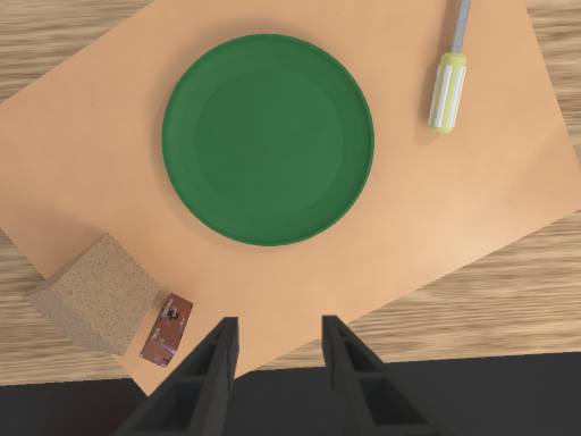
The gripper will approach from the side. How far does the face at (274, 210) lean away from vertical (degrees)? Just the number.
90

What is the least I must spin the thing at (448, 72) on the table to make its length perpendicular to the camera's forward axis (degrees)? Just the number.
86

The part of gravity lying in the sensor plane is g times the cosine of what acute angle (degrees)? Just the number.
70

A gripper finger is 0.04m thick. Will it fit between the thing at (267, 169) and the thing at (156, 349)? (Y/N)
Y

